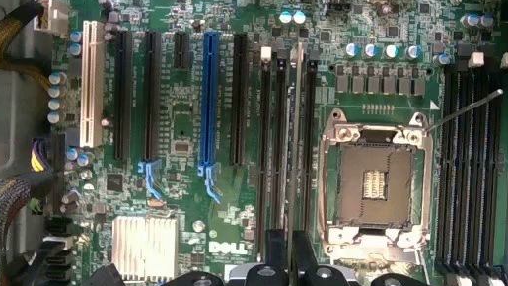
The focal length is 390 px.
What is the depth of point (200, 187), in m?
0.275
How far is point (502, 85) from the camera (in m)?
0.262
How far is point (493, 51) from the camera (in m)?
0.259
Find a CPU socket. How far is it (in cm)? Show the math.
Location: (375, 184)
Edges: (371, 257), (377, 124)
Size in pixels = sqrt((377 - 371)^2 + (257 - 124)^2) = 133 px
Real size ≈ 9.1 cm
Depth = focal length * real size / size in pixels = 390 * 9.1 / 133 = 26.7 cm
